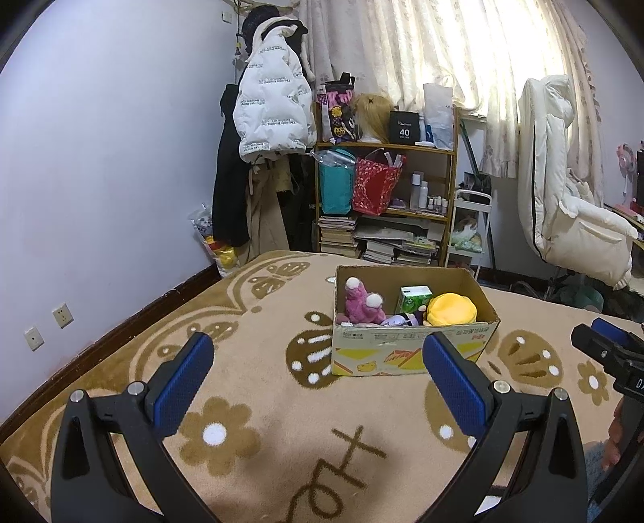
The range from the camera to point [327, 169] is 1.119 metres.
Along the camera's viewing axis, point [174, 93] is 0.899 metres out.
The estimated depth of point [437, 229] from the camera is 1.172 metres.
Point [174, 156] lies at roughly 1.025 metres from the camera.
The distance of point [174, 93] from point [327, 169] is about 0.924 metres.
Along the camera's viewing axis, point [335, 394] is 0.319 metres out.
